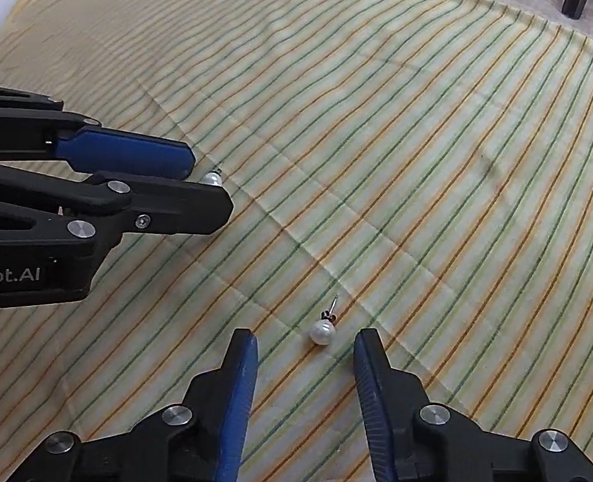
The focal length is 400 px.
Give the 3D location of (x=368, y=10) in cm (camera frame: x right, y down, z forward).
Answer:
(4.3, -13.9, 20.8)

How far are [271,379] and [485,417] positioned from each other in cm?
7.2

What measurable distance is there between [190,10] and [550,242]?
0.255 m

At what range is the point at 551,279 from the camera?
0.124 metres

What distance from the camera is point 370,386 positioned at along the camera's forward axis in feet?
0.309

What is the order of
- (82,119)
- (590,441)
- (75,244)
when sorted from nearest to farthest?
(75,244), (590,441), (82,119)

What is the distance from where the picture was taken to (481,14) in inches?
7.86

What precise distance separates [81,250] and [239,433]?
5.3 cm

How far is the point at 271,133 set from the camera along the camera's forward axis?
17.2 cm

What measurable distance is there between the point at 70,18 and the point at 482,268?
0.360 m

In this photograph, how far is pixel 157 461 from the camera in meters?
0.061

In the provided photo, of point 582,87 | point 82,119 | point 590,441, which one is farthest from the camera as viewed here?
point 582,87

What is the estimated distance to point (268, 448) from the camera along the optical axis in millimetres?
115

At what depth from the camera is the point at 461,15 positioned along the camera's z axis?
0.658ft

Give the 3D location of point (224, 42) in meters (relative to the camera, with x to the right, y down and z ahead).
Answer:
(-0.043, -0.115, 0.209)

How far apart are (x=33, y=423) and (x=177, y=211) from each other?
0.113 metres

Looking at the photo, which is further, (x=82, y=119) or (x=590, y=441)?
(x=82, y=119)

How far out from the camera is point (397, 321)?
128 mm

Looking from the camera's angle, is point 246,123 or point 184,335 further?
point 246,123

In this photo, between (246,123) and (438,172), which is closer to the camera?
(438,172)

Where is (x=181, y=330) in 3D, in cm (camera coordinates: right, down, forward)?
(-4.2, 3.2, 13.7)

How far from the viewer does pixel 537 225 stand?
5.31 inches
